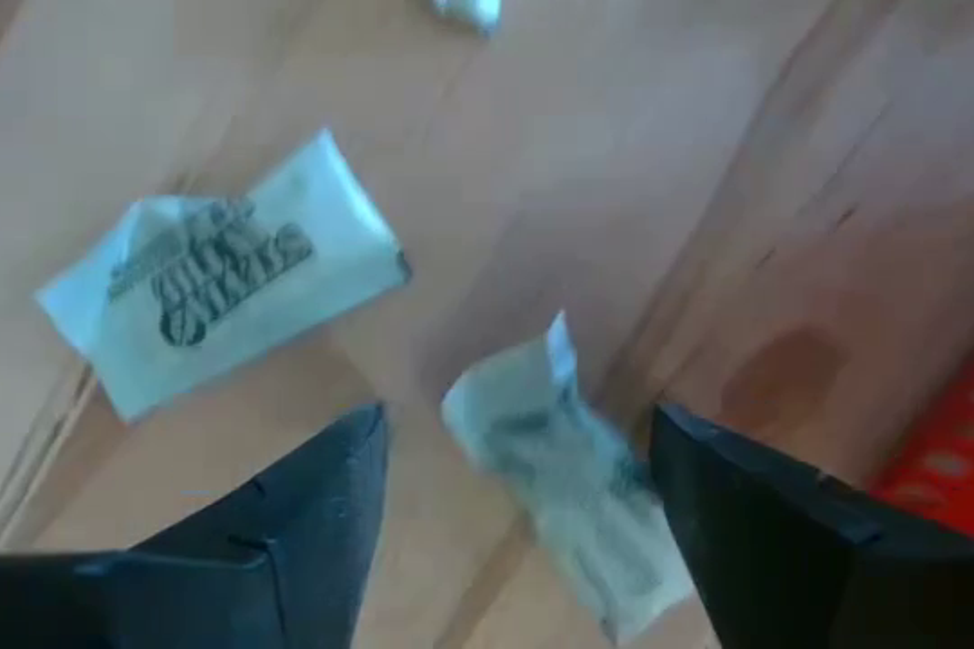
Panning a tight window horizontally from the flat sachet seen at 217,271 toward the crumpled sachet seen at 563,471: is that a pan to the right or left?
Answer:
Right.
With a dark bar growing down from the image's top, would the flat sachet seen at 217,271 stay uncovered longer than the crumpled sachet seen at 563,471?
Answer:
No.
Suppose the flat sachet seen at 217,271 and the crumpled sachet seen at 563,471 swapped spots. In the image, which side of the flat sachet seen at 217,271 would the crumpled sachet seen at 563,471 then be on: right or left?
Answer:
Left.
